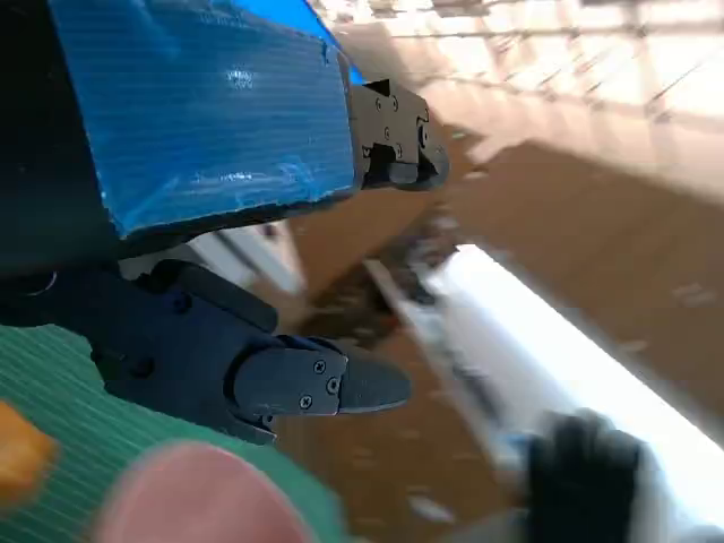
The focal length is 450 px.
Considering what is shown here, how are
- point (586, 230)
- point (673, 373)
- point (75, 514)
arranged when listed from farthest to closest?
point (586, 230)
point (673, 373)
point (75, 514)

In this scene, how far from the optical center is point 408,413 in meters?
2.04

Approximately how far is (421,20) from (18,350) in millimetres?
4506

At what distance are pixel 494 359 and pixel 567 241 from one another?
0.84 m

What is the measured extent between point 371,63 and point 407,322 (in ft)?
9.94

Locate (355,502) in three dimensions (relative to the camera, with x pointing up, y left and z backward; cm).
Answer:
(-93.7, 2.0, -181.0)

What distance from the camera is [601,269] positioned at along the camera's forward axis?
2230 mm

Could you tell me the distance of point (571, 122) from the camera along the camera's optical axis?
133.60 inches

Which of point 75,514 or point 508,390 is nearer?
point 75,514

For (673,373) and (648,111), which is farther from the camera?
(648,111)

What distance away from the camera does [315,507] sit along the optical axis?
578mm

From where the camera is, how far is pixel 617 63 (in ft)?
9.43

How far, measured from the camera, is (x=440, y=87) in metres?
4.42

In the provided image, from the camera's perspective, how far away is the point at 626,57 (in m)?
2.80

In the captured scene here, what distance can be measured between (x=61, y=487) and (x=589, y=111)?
3.74 m

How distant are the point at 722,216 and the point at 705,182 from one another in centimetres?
61.6

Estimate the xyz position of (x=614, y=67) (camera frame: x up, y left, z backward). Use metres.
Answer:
(1.368, -1.679, -2.901)

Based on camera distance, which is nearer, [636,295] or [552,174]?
[636,295]

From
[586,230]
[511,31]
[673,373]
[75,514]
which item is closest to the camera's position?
[75,514]

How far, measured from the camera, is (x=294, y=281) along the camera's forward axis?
121.3cm

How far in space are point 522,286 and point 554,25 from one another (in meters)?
1.98

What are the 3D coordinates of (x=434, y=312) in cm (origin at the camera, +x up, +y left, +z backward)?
(-22.9, -44.3, -265.0)

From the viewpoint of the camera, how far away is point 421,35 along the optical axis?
4172mm
